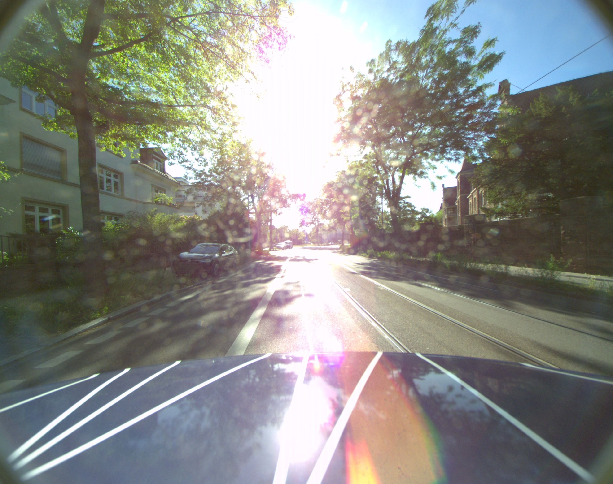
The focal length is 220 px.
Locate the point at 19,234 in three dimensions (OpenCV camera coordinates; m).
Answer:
(-13.77, -0.46, 10.29)

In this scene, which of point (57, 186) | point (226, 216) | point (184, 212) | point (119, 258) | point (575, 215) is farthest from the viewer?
point (184, 212)

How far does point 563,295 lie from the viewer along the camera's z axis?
5733 mm

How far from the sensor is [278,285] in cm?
845

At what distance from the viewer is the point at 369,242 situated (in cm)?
3143

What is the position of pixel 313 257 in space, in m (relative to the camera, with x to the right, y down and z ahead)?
(0.52, 1.36, 21.55)

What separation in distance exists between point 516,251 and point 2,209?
935 inches

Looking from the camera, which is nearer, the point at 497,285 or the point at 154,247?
the point at 497,285

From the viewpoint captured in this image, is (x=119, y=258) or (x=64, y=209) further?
(x=64, y=209)

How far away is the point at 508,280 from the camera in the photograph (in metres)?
7.51

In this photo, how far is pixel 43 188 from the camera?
1133 cm

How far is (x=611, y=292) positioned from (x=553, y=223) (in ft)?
16.2

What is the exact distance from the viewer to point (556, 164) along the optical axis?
1175cm

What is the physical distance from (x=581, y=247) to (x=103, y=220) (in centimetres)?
2528

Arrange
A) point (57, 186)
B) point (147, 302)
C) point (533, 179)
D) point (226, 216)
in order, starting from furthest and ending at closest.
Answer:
point (226, 216)
point (533, 179)
point (57, 186)
point (147, 302)

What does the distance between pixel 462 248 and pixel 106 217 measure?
24.1m

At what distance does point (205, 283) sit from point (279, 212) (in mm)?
32162

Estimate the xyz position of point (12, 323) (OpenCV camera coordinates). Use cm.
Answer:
(-519, 138, 378)

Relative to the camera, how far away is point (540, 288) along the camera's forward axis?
6.27 metres

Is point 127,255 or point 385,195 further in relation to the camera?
point 385,195

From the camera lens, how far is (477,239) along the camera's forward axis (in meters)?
12.4

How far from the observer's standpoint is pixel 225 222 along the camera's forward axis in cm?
2844

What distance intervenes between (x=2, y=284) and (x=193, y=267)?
195 inches
